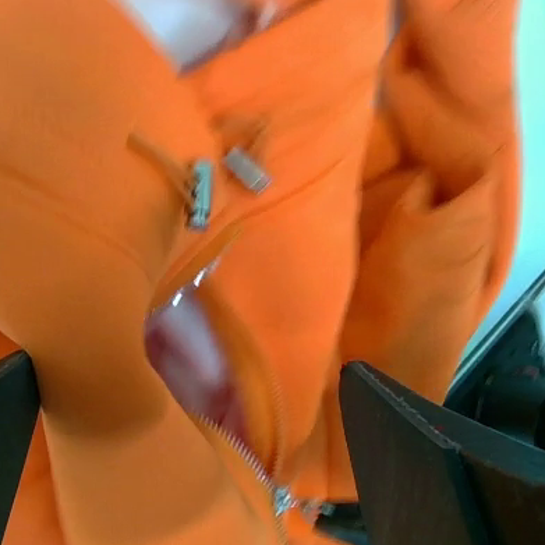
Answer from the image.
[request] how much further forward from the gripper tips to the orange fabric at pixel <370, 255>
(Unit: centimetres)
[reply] Something like 13.7 centimetres.
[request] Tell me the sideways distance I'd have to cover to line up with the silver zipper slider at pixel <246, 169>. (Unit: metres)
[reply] My estimate is 0.020 metres right.
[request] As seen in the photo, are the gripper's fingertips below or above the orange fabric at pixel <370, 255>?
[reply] In the photo, the gripper's fingertips are below the orange fabric at pixel <370, 255>.
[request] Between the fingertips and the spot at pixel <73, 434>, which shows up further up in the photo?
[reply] In the photo, the fingertips appear further up.
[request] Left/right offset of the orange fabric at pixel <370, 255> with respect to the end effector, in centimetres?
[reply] Approximately 9.5 centimetres right.
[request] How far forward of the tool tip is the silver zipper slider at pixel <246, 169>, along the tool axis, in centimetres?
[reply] Roughly 10.4 centimetres ahead of the tips.
